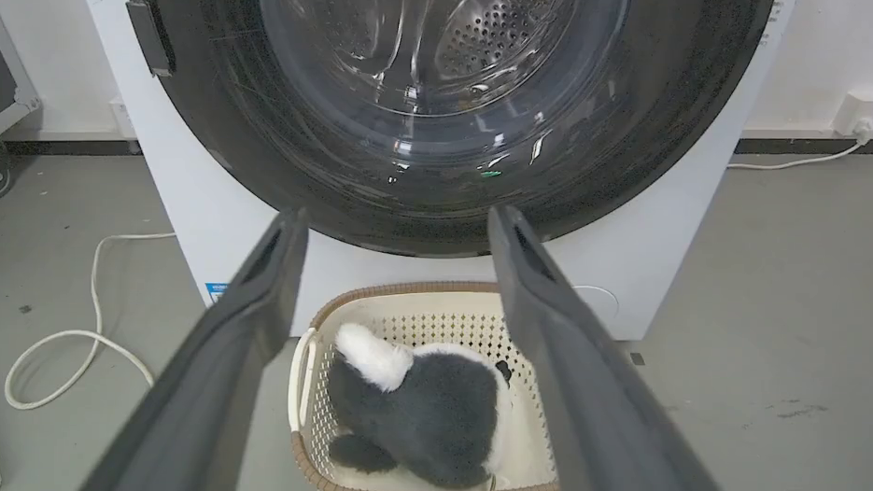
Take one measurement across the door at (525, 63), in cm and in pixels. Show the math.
Physical size ≈ 47.8 cm
Edges: (147, 63), (748, 63)
Size in the image = 748 - 147 = 601 px
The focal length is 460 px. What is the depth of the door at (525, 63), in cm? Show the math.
Depth = focal length * physical size / size in the image = 460 * 47.8 / 601 = 36.6 cm
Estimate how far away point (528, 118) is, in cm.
44.9
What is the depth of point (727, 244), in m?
0.827
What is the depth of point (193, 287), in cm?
77.0
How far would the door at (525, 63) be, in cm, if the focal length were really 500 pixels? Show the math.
Depth = focal length * physical size / size in the image = 500 * 47.8 / 601 = 39.8 cm
